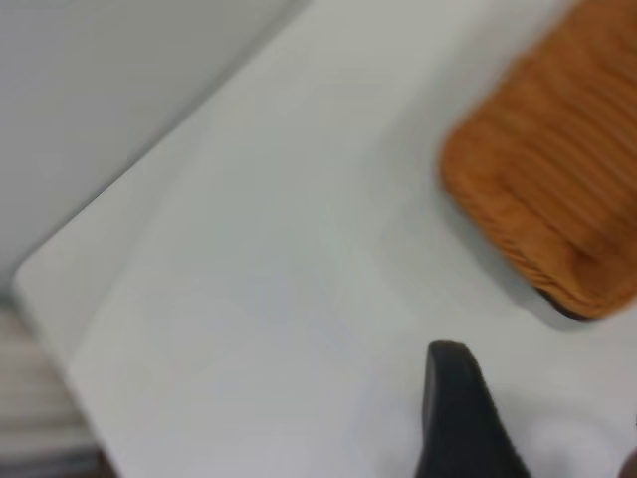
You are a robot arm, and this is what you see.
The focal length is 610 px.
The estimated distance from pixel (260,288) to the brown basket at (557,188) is 32.6 cm.
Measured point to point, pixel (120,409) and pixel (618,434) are 51.9 cm apart.
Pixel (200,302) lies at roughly 69.9 cm from the camera.
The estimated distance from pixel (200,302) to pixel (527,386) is 36.1 cm.
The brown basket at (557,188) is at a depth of 57.2 cm.
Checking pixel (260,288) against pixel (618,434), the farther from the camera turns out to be pixel (260,288).
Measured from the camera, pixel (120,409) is 70.0 cm away.
